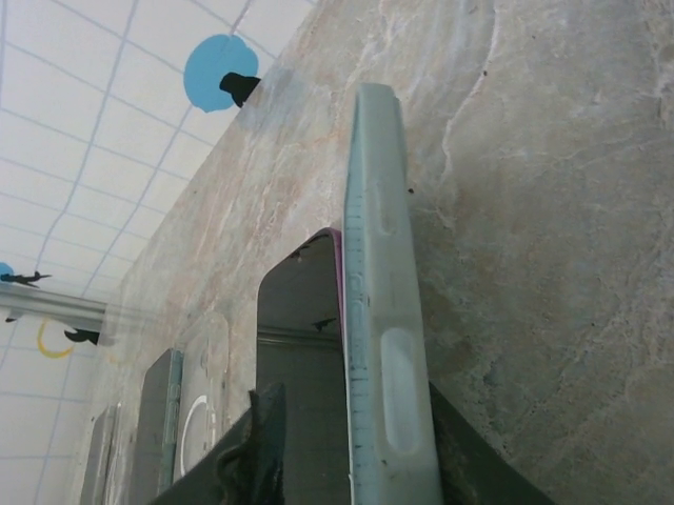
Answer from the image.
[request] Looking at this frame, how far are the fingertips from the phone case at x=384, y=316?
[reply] 2.7 centimeters
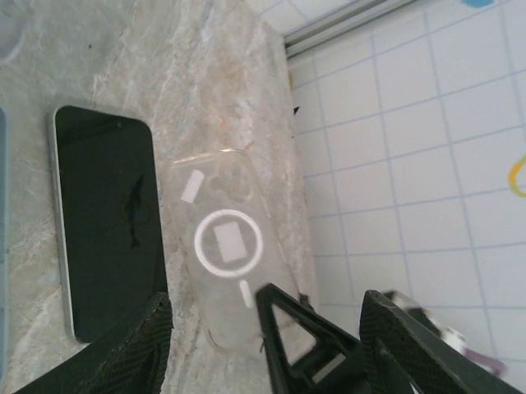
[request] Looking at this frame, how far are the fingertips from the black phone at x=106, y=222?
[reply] 15.0 centimeters
